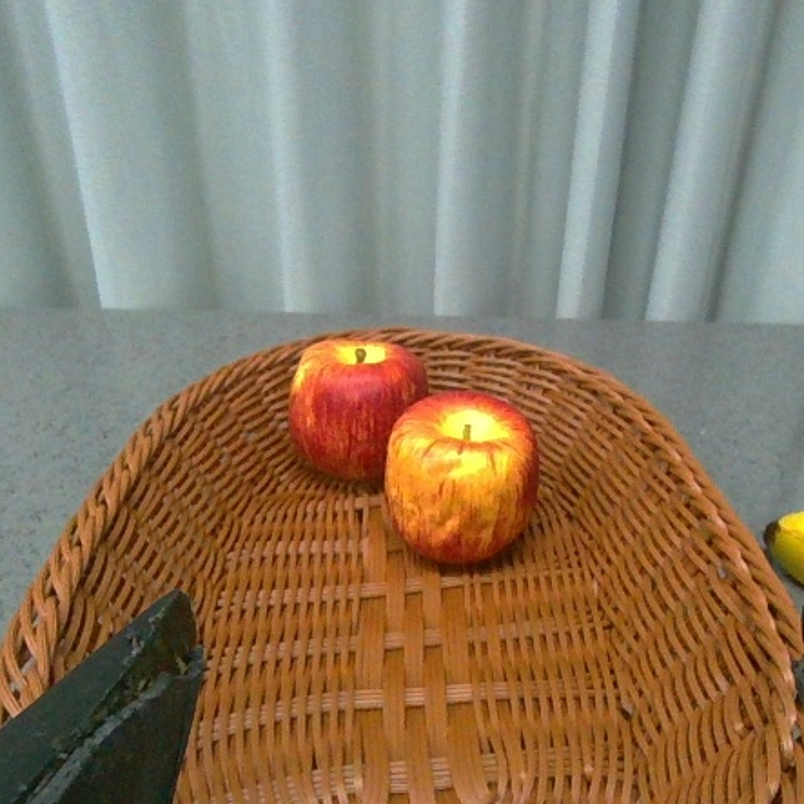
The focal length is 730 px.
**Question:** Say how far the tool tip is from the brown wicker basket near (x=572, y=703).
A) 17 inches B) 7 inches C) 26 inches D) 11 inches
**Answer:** B)

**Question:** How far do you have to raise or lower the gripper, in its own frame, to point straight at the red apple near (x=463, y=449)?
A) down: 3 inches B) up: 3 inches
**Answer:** A)

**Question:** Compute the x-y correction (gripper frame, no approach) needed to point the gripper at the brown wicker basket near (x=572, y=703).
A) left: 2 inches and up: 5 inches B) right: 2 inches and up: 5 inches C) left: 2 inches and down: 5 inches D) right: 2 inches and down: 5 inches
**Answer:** D)

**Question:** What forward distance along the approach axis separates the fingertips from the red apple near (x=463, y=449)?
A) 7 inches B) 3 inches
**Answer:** A)

